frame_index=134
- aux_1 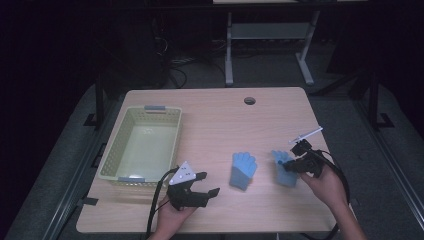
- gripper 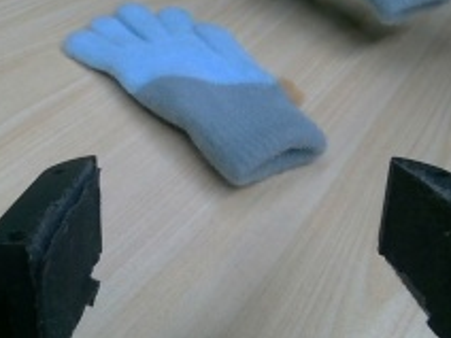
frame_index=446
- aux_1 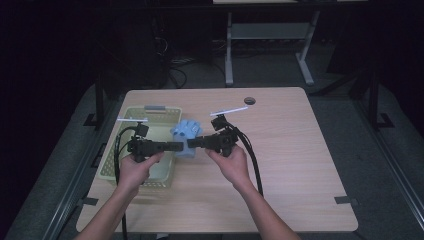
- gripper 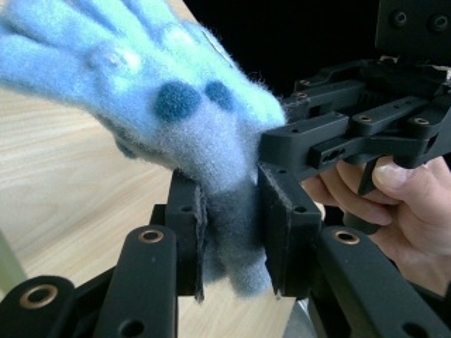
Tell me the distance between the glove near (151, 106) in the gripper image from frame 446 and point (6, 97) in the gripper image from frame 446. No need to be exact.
The vector from the glove near (151, 106) in the gripper image from frame 446 to point (6, 97) in the gripper image from frame 446 has a length of 22 cm.
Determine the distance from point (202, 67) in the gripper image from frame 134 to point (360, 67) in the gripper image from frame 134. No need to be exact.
Going straight from point (202, 67) in the gripper image from frame 134 to point (360, 67) in the gripper image from frame 134 covers 10 cm.
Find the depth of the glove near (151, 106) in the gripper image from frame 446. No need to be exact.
The estimated depth of the glove near (151, 106) in the gripper image from frame 446 from the camera is 8 cm.
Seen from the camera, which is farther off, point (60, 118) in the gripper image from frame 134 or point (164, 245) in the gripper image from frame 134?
Looking at point (60, 118) in the gripper image from frame 134 and point (164, 245) in the gripper image from frame 134, the one further back is point (60, 118) in the gripper image from frame 134.
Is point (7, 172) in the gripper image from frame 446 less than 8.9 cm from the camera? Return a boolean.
False
